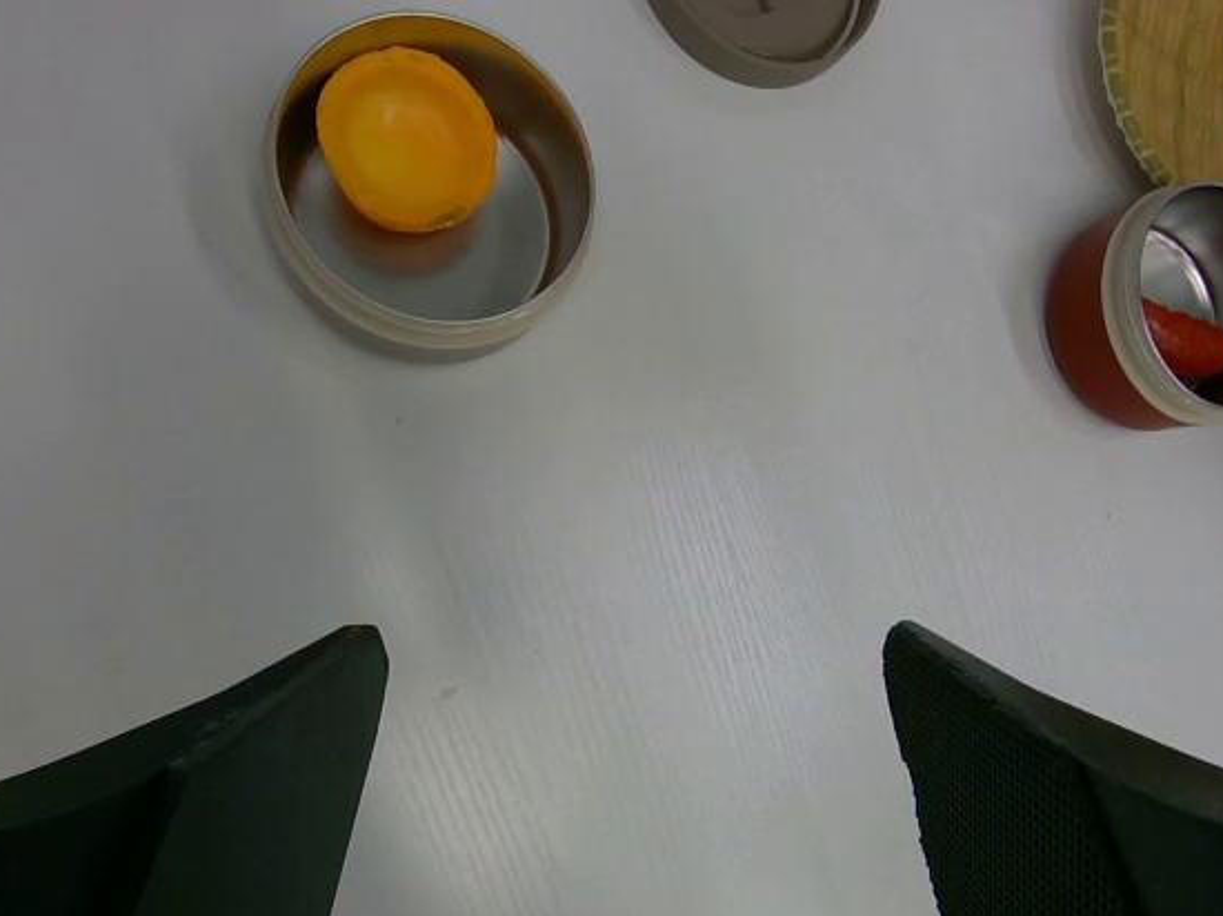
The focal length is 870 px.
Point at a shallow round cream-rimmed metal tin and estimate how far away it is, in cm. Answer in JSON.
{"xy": [448, 294], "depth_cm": 34.0}
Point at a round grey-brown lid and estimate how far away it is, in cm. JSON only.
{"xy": [754, 43], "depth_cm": 38.3}
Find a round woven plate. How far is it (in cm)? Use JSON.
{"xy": [1204, 116], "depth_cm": 46.9}
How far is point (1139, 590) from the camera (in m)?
0.449
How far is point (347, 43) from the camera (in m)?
0.292
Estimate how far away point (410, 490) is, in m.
0.336
